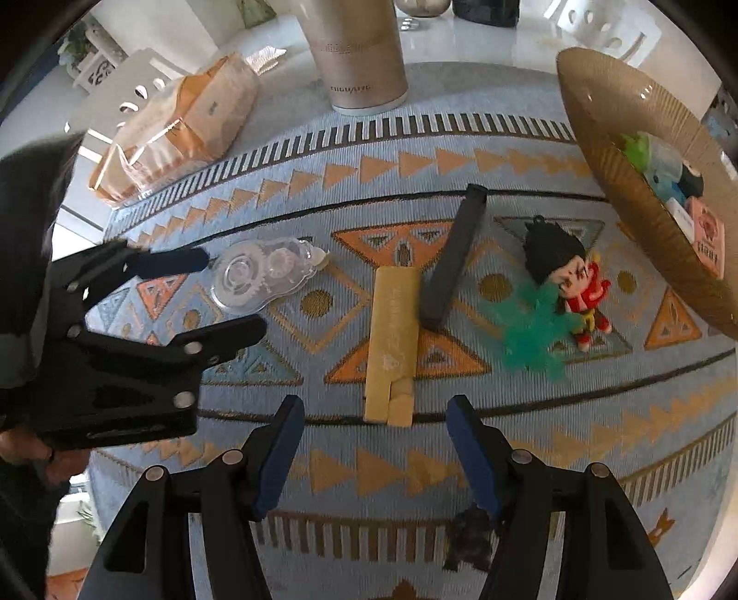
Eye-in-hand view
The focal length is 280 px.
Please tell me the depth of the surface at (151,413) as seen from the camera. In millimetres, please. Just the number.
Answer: 76
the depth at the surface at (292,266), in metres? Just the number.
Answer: 0.153
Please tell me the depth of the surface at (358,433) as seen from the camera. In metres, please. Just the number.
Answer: 0.140
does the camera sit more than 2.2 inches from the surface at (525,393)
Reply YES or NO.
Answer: YES
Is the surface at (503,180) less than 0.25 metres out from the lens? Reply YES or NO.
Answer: YES
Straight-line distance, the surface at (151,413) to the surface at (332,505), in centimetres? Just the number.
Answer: 10.6
